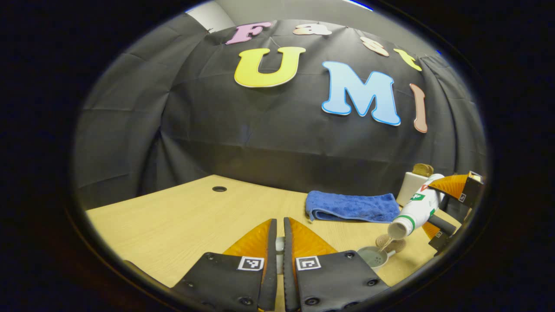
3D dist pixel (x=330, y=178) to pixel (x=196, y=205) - 54.6 cm.
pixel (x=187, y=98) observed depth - 62.3 cm.
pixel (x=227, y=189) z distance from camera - 55.9 cm.
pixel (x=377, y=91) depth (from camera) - 50.1 cm.
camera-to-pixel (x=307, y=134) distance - 59.8 cm.
